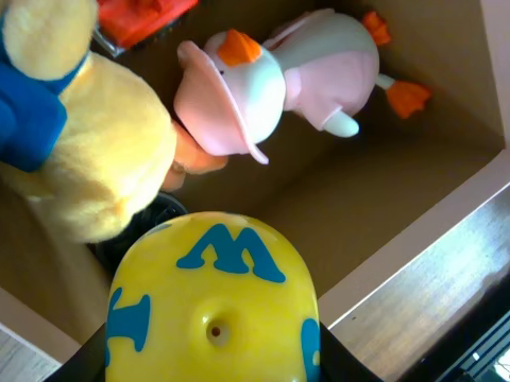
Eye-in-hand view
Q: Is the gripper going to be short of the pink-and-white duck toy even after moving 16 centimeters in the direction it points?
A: Nope
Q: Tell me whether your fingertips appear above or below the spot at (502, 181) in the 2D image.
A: Below
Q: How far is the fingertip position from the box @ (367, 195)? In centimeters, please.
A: 12.0
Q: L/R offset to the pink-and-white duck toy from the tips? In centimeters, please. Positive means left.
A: -4.3
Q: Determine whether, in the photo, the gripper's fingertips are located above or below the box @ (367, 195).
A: Below
